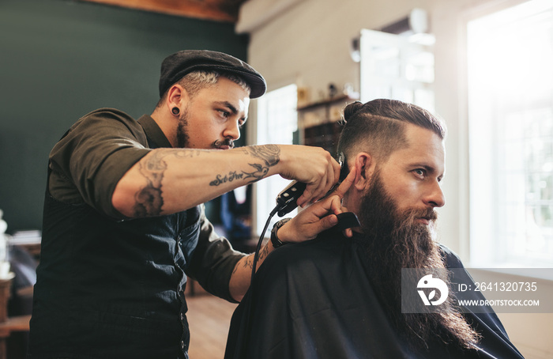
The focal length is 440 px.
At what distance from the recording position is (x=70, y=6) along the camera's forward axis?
250 inches

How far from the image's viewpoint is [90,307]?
1286 mm

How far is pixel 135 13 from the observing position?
22.2 feet

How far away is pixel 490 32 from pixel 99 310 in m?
3.75

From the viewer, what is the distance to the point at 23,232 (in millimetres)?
5648

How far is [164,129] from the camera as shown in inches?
62.3

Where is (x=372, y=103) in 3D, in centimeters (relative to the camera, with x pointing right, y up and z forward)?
(35, 28, 161)

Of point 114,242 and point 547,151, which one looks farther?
point 547,151

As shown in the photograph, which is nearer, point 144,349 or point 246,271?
point 144,349

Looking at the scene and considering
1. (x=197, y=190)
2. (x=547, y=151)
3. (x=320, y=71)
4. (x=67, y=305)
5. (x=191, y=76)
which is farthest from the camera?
(x=320, y=71)

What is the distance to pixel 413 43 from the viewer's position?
4184 mm

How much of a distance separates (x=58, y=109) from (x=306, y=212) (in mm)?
5849

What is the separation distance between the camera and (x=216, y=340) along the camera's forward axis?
432 centimetres

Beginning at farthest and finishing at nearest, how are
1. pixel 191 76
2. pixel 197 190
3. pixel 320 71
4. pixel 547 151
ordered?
pixel 320 71, pixel 547 151, pixel 191 76, pixel 197 190

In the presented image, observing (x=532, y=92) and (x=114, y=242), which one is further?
(x=532, y=92)

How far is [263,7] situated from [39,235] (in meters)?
4.52

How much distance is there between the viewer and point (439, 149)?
1493 mm

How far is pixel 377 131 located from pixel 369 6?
3784 mm

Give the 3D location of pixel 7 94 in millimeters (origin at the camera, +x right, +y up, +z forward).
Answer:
(-3646, 1151, 5938)

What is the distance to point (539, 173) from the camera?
3.53 m

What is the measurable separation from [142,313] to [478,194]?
3.17 meters

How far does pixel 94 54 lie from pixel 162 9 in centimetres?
126

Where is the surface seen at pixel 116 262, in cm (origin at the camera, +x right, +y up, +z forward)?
(-48, -25, 132)
